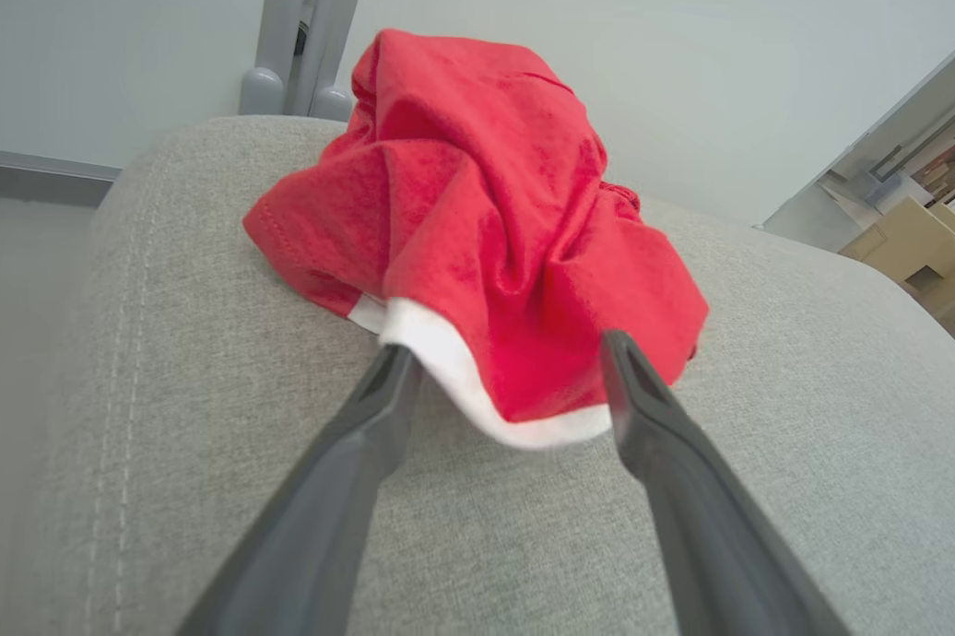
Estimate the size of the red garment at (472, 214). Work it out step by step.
Physical size ≈ 14.3 cm
Edge pixels: (349, 122), (680, 370)
Apparent size = √((680 - 349)² + (370 - 122)²) = 414 px
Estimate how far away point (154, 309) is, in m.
0.16
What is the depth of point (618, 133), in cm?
67.1
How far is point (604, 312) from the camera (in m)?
0.12
